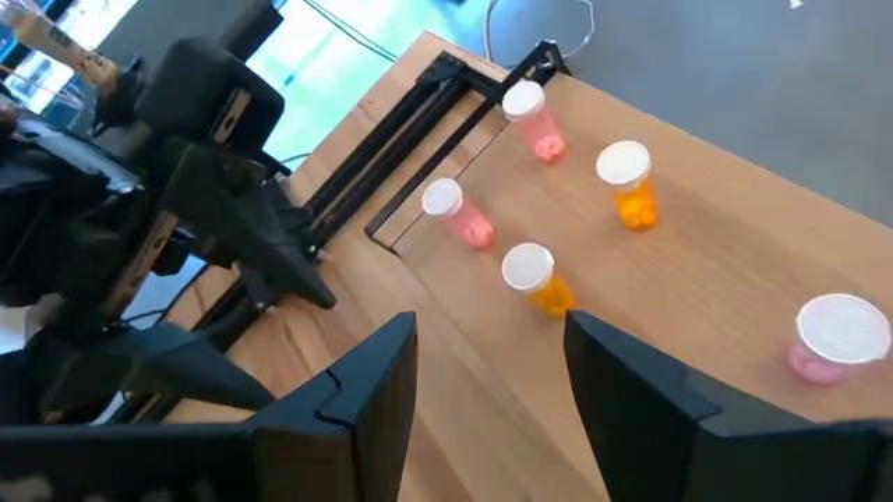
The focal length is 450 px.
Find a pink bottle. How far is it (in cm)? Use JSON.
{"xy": [444, 204], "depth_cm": 28.0}
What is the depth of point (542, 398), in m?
0.27
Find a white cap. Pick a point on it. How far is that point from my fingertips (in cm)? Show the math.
Where the fingertips would meet: pixel (499, 328), depth ≈ 10.9 cm
White cap: pixel (842, 322), depth ≈ 16.3 cm
Ahead = object depth − fingertip depth = 16.3 − 10.9 = 5.4 cm
Right of the fingertips ≈ 13.0 cm
Down from the fingertips ≈ 0.7 cm
Distance = √(ahead² + right² + down²) = √(5.4² + 13.0² + 0.7²) = 14.1 cm
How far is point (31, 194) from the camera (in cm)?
16.1
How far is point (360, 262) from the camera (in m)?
0.59
